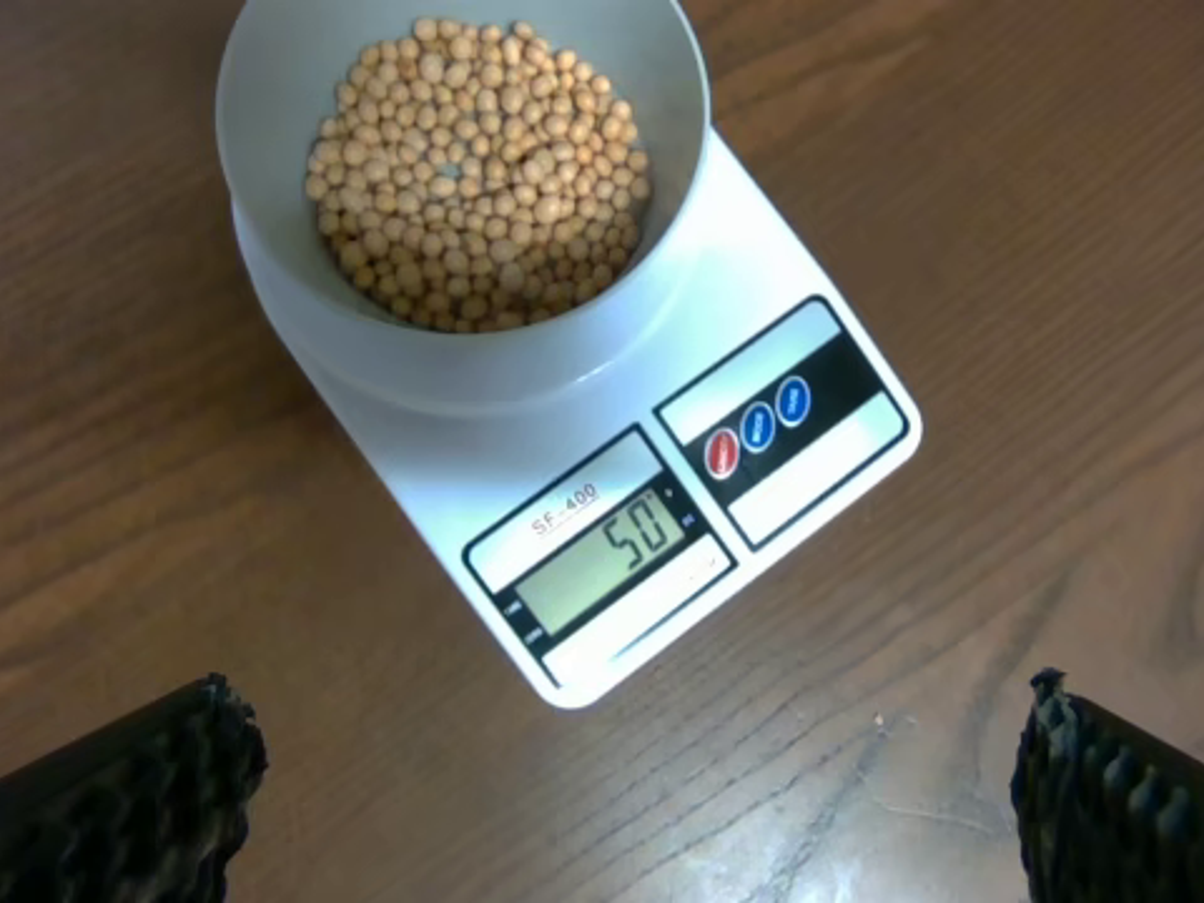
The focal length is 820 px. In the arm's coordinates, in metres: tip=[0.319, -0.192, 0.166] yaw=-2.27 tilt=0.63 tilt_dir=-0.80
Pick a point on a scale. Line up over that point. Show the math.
Scale: at (618, 450)
Spot straight below the gripper: (601, 650)
Gap right in the picture ≈ 0.004 m
Gap up in the picture ≈ 0.061 m
Picture right, in the arm's axes = (cos(yaw), sin(yaw)) = (cos(-2.27), sin(-2.27)) = (-0.644, -0.765)
Picture up, in the arm's axes = (-sin(yaw), cos(yaw)) = (0.765, -0.644)
Move = gap right · picture right + gap up · picture up = 0.004 · (-0.644, -0.765) + 0.061 · (0.765, -0.644) = (0.044, -0.042) m
Goal = tip + move = (0.319, -0.192) + (0.044, -0.042) = (0.363, -0.234) m
Length of the move = √(0.044² + (-0.042)²) = 0.061 m
Lined up before the move (within 0.02 m)? 0.061 ≥ 0.02, so no
